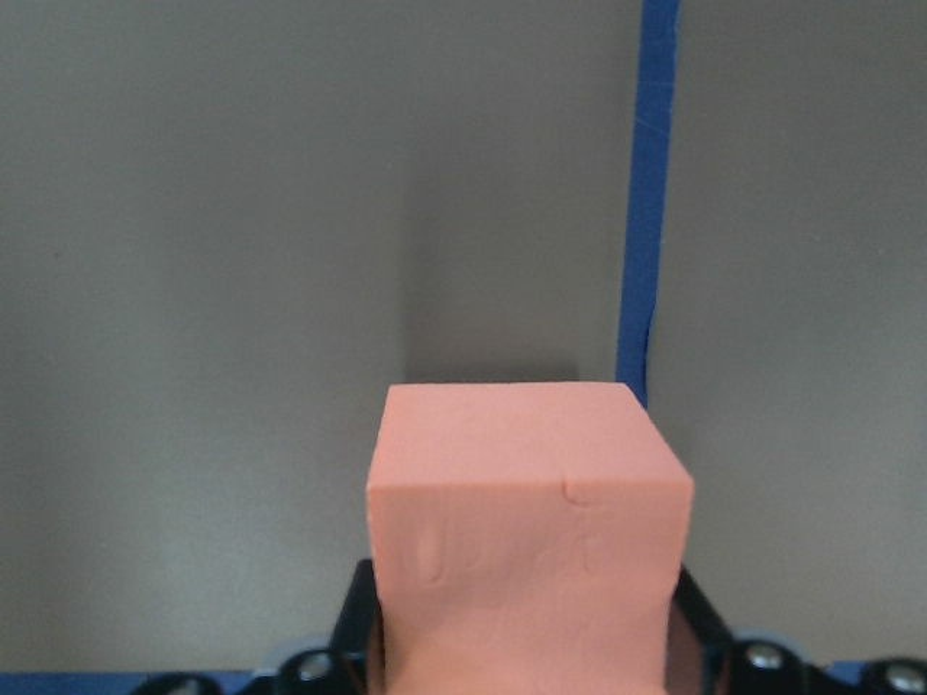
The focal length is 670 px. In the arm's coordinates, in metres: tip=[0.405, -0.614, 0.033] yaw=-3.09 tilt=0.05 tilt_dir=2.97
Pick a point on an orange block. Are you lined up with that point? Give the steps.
Orange block: pixel (529, 506)
Going straight down, the gripper lands at: (516, 591)
Offset right in the picture ≈ -0.001 m
Offset up in the picture ≈ 0.033 m
Picture right, in the arm's axes = (cos(yaw), sin(yaw)) = (cos(-3.09), sin(-3.09)) = (-0.999, -0.052)
Picture up, in the arm's axes = (-sin(yaw), cos(yaw)) = (0.052, -0.999)
Move = offset right · picture right + offset up · picture up = -0.001 · (-0.999, -0.052) + 0.033 · (0.052, -0.999) = (0.003, -0.033) m
Target = tip + move = (0.405, -0.614) + (0.003, -0.033) = (0.408, -0.647) m
Length of the move = √(0.003² + (-0.033)²) = 0.033 m
Lined up (within 0.02 m)? 0.033 ≥ 0.02, so no
